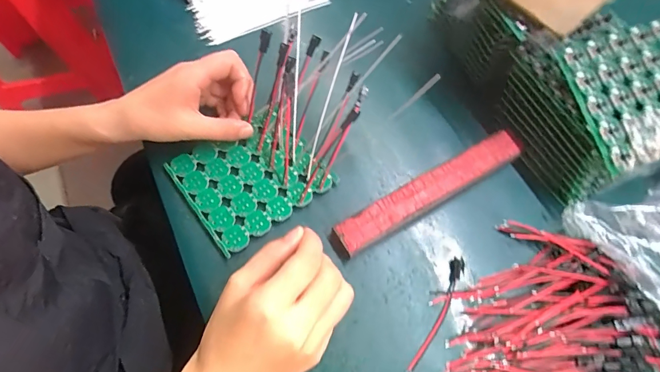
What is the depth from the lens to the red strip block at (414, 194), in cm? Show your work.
Edge pixels: (333, 248), (515, 138)
Real span across the line of sight: about 19.2 cm
Span in the image = sqrt((515 - 333)^2 + (248 - 138)^2) = 213 px
Focal length: about 390 px
Depth = focal length * real span / span in the image = 390 * 19.2 / 213 = 35.2 cm
